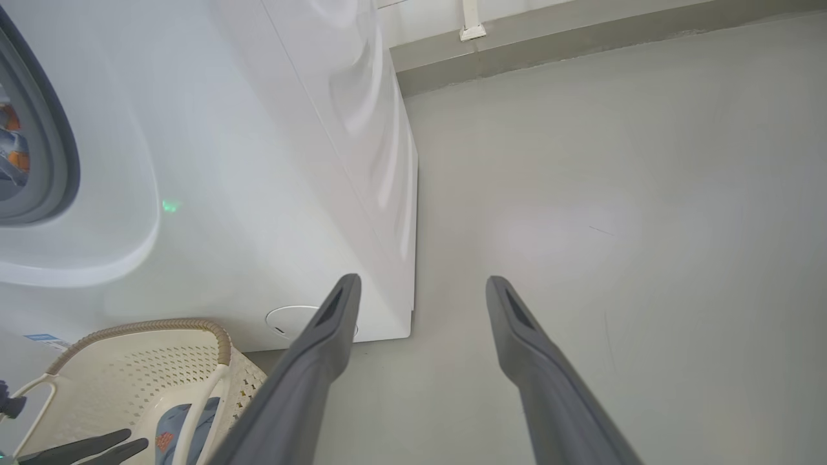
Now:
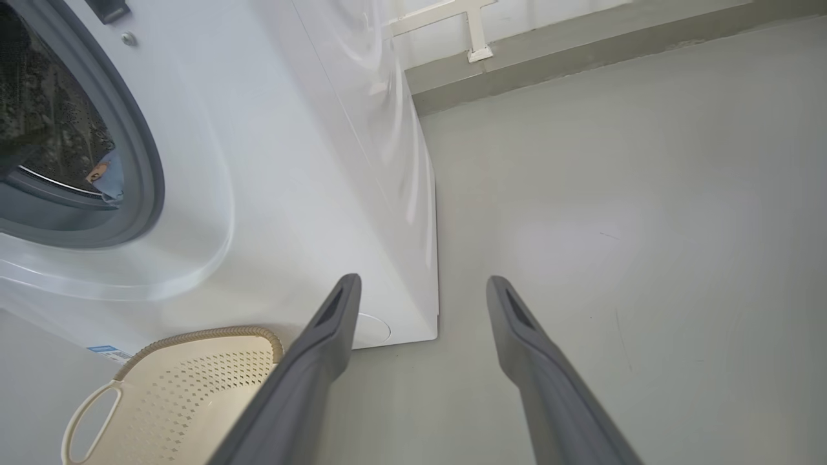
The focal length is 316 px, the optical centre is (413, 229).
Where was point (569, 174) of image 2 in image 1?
[561, 162]
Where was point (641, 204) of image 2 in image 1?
[636, 197]
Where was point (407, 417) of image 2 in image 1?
[372, 424]
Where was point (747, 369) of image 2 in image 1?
[746, 383]
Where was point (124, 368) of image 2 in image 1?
[58, 361]
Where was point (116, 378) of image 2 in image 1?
[49, 372]
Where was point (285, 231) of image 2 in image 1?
[222, 211]
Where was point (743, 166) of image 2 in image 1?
[745, 161]
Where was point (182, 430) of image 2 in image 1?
[128, 428]
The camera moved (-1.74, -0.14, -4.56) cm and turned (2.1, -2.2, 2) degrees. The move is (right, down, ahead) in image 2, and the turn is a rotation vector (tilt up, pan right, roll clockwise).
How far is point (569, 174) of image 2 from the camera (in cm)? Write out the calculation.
Same point in image 1: (561, 162)
Lens distortion: small
Corrected for the turn = (561, 162) rotated by (-2.1, 2.2, -2) degrees = (573, 167)
Shift in y = 167 - 174 = -7 px, too small to triangulate
Depth: about 59.3 cm
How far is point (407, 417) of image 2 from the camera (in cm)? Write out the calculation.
Same point in image 1: (372, 424)
Lens distortion: small
Corrected for the turn = (372, 424) rotated by (-2.1, 2.2, -2) degrees = (391, 441)
Shift in y = 441 - 417 = 24 px
Pixels from centre = 441 - 229 = 212 px
Depth = (focal length * move down - pixels from centre * move ahead) / shift = (316 * (-0.14) - 212 * (-4.56)) / 24 = (-44.24 - (-966.72)) / 24 = 922.48 / 24 = 38.4 cm
